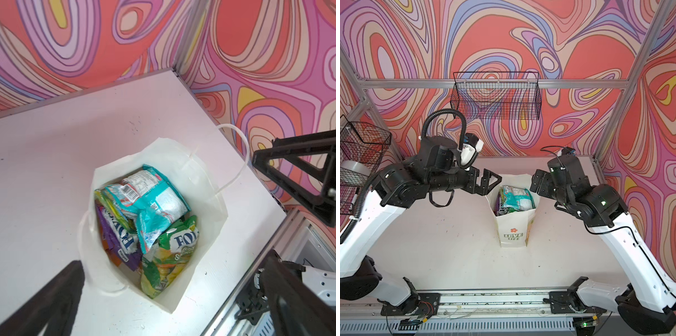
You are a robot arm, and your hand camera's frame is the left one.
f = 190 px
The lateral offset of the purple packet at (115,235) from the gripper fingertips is 3.7 inches to the left.
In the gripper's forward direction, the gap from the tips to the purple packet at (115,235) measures 7.0 inches.
